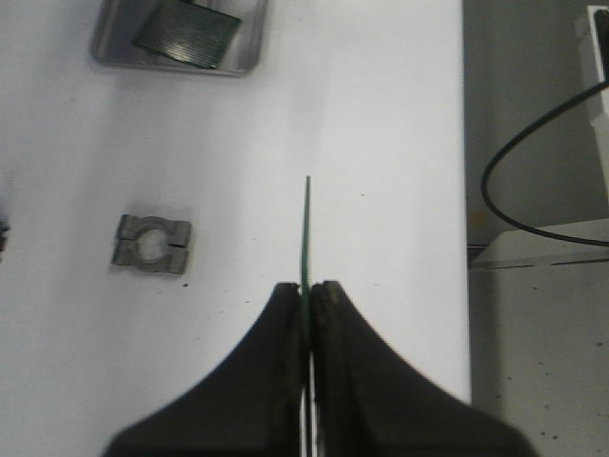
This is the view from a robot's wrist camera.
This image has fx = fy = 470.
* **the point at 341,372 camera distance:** 8cm
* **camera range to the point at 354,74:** 41cm
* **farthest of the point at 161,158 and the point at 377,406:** The point at 161,158
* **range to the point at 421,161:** 38cm
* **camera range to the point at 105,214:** 36cm
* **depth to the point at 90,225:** 36cm
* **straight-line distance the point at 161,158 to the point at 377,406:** 35cm
